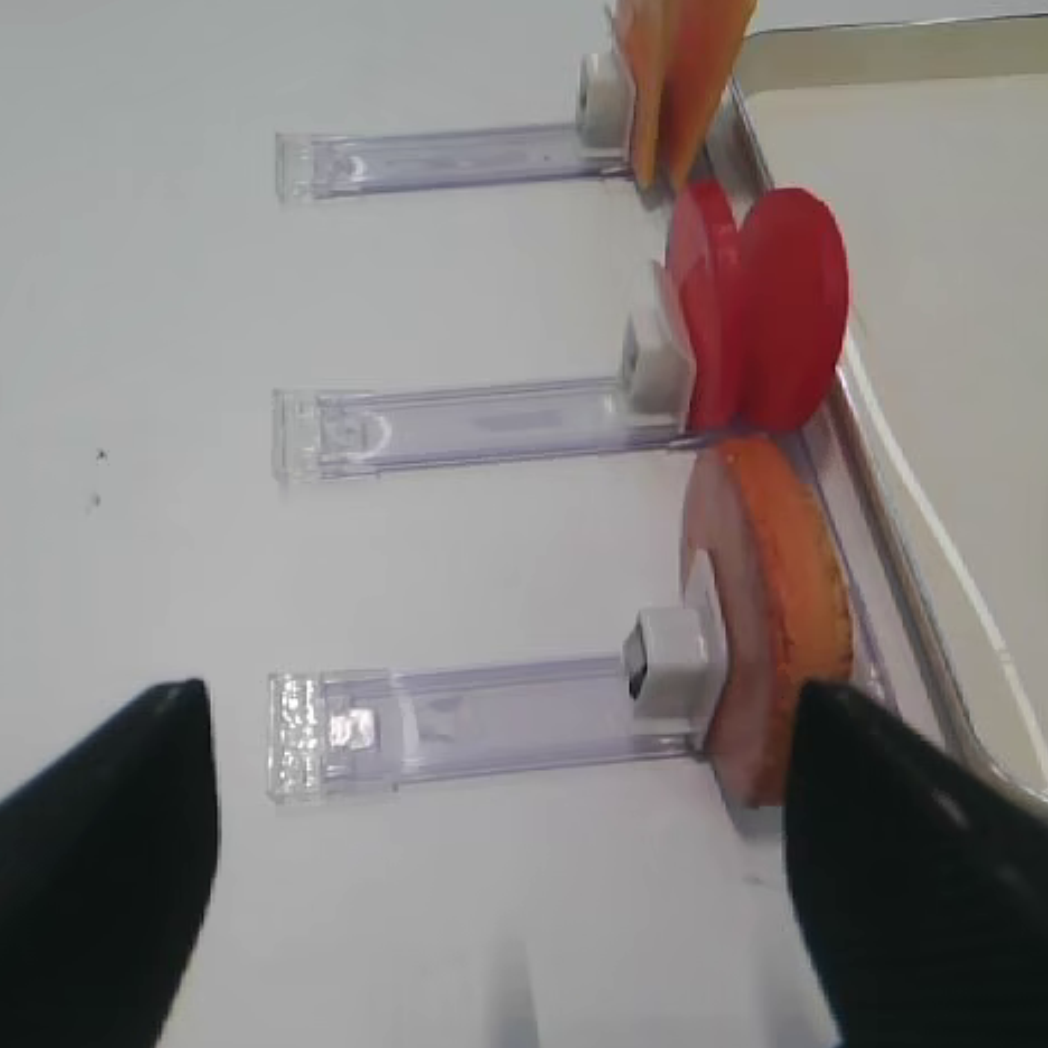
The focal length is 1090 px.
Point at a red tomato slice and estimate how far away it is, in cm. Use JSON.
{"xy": [791, 245], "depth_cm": 34.4}
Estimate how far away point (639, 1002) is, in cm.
28.6
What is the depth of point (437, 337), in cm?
42.3
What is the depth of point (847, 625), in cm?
24.8
